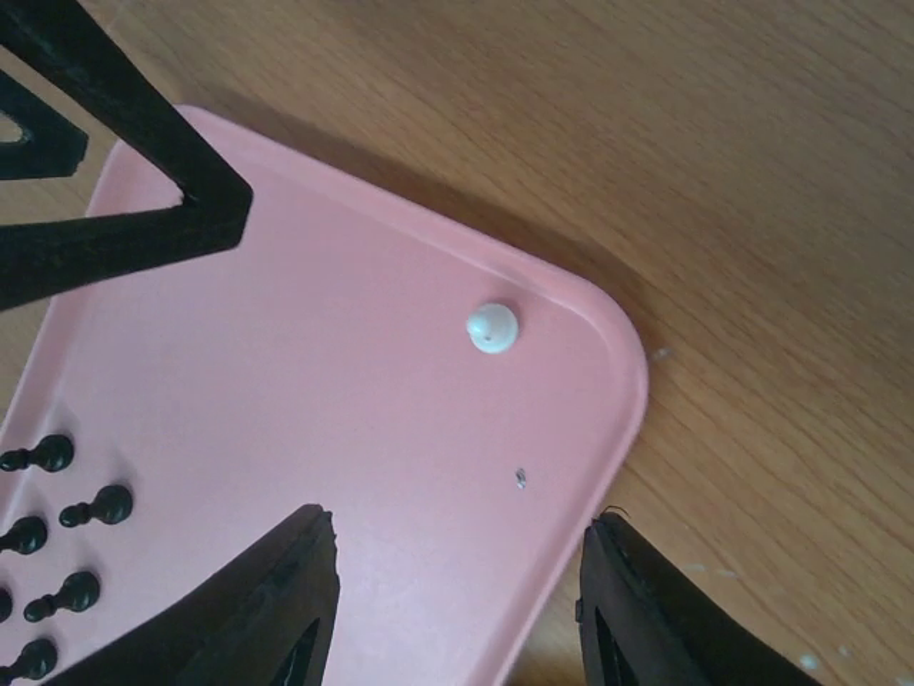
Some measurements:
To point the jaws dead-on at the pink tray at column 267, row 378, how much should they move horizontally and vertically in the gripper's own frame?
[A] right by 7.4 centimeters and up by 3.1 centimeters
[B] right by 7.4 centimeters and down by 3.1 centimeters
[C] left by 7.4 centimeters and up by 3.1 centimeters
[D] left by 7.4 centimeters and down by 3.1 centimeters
[D] left by 7.4 centimeters and down by 3.1 centimeters
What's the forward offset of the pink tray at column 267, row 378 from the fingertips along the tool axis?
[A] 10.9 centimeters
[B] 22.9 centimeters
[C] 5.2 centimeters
[A] 10.9 centimeters
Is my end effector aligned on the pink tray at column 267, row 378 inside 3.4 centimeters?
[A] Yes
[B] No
[B] No
